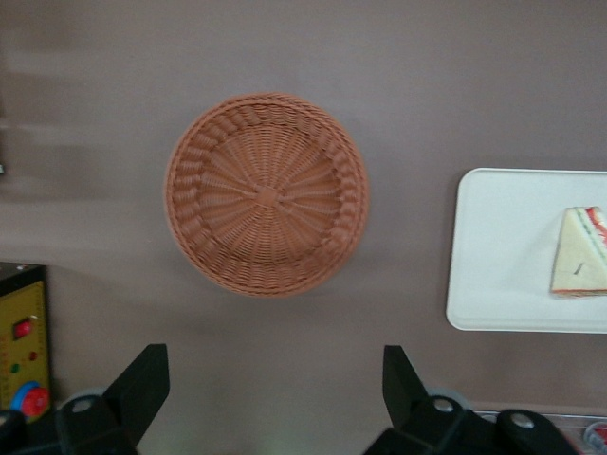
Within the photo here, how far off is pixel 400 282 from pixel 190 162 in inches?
14.87

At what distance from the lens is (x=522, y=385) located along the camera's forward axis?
2.069 feet

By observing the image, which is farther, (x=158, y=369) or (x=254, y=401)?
(x=254, y=401)

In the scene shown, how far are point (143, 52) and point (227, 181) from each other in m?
0.23

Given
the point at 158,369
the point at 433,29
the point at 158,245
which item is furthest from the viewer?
the point at 158,245

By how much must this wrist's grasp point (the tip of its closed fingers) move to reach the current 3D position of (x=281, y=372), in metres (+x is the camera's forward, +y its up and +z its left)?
(0.467, -0.187, 0.031)

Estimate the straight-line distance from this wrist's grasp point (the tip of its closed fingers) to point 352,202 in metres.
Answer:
0.39

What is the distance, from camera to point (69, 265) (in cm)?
60.2

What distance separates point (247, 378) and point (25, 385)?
1.122 feet

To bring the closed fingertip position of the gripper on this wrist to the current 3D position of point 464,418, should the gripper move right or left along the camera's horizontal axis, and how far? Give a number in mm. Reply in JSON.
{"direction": "right", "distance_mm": 55}

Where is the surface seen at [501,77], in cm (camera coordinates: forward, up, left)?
(54.5, 23.2, -29.1)

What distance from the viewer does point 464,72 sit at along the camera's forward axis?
0.55 meters

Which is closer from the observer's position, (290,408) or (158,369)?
(158,369)

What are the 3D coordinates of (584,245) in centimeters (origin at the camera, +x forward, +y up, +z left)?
(58.5, -2.2, -44.6)

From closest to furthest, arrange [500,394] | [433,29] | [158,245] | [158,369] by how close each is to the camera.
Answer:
[158,369] < [433,29] < [158,245] < [500,394]

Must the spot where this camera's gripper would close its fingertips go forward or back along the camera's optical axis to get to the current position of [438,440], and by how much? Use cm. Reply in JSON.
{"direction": "back", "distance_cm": 7.5}

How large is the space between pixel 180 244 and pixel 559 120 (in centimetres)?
59.9

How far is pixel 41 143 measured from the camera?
0.57 metres

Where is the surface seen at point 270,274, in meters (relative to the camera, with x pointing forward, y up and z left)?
(0.575, -0.065, 0.055)

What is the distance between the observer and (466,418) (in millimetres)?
100

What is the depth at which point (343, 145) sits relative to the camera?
50.6 centimetres

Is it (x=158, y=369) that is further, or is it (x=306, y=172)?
(x=306, y=172)

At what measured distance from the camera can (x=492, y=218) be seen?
0.58 meters

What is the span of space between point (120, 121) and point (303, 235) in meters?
0.33

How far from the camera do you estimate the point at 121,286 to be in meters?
0.61

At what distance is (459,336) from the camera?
616 millimetres

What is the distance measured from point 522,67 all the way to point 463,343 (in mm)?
443
